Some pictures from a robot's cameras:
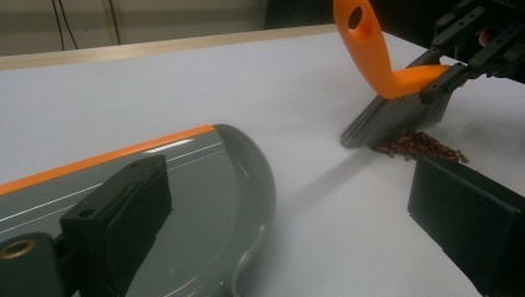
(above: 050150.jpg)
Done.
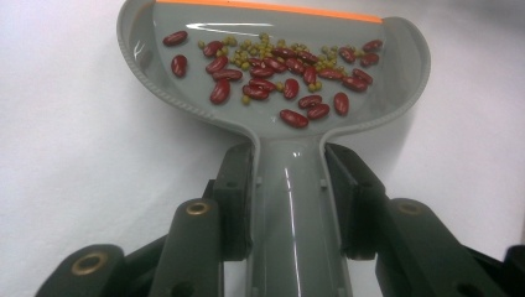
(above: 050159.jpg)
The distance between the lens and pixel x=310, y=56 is 7.4 in.
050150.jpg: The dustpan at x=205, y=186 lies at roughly 7.9 in from the camera.
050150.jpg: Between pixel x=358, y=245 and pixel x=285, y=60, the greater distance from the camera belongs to pixel x=285, y=60.
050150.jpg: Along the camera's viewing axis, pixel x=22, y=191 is 6.7 in out.
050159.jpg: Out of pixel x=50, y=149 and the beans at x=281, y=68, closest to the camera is pixel x=50, y=149.
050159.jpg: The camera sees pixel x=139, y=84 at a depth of 6.6 in.
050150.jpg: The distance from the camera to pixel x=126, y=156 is 8.2 in.
